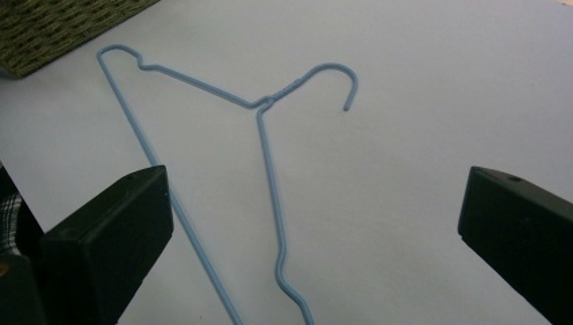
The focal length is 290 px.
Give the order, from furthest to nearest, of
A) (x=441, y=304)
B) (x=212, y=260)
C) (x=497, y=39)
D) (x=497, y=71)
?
1. (x=497, y=39)
2. (x=497, y=71)
3. (x=212, y=260)
4. (x=441, y=304)

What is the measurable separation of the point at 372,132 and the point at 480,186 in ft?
0.556

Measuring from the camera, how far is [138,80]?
0.312 metres

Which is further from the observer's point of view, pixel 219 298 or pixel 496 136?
pixel 496 136

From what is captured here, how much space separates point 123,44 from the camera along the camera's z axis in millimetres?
346

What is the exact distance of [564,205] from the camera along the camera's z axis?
68mm

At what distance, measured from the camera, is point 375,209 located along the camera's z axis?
0.215 metres

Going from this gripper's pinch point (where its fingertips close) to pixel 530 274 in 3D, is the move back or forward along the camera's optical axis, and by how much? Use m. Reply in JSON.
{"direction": "back", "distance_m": 0.041}

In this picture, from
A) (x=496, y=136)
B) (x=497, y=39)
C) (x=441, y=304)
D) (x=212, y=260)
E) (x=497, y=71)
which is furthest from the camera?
(x=497, y=39)

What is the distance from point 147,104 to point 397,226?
0.254 m

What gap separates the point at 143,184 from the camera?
0.253 feet

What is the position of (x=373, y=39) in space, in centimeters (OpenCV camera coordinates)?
(9.3, -12.9, 30.9)

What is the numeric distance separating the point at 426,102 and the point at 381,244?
13.7cm

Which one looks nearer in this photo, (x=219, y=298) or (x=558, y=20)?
(x=219, y=298)

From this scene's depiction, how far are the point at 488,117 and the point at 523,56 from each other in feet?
0.289

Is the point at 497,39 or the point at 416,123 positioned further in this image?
the point at 497,39

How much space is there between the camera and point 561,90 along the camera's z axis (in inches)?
9.90

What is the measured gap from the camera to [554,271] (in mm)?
66

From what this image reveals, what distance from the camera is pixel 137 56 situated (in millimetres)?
331

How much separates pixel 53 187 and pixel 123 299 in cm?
24.8

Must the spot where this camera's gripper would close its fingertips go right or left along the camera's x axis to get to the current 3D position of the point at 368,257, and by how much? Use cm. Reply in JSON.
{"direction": "right", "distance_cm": 4.7}

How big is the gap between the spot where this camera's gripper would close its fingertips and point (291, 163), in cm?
13.0

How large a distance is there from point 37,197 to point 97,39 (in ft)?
0.684

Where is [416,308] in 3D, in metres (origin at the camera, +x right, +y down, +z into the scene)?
(0.081, 0.090, 0.180)

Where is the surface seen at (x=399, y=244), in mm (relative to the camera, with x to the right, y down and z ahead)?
(77, 56, 200)

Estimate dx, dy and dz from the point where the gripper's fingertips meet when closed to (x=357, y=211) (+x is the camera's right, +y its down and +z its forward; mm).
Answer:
(43, 30, 103)

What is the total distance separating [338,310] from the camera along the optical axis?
0.603 ft
